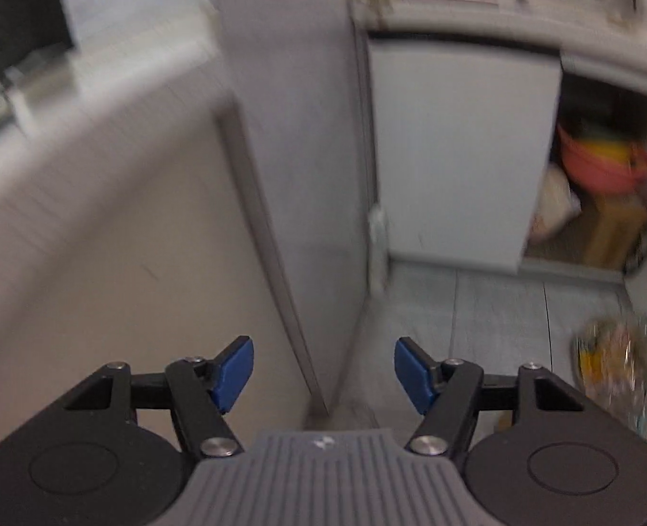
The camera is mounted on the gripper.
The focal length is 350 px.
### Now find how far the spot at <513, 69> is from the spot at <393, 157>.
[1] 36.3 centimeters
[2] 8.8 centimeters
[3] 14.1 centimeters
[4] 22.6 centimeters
1

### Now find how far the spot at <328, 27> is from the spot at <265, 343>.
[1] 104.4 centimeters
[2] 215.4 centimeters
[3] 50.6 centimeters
3

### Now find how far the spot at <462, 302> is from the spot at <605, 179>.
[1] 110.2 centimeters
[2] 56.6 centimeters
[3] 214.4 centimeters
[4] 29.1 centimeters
2

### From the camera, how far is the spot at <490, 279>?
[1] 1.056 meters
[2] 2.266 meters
1

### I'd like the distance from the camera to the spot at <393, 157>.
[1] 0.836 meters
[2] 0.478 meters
1

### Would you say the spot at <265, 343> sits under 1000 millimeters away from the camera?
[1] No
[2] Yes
2

